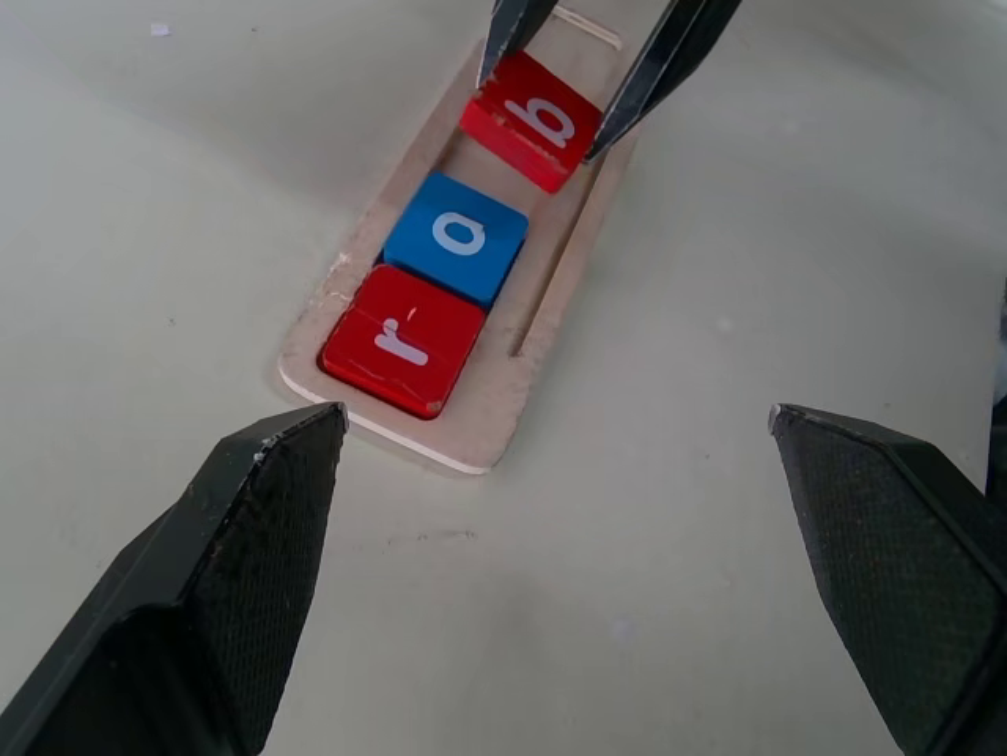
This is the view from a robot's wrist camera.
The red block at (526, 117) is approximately 32 mm in width.
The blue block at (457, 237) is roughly 32 mm across.
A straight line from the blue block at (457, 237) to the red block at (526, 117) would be 36 mm long.
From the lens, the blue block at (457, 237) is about 167 mm away.
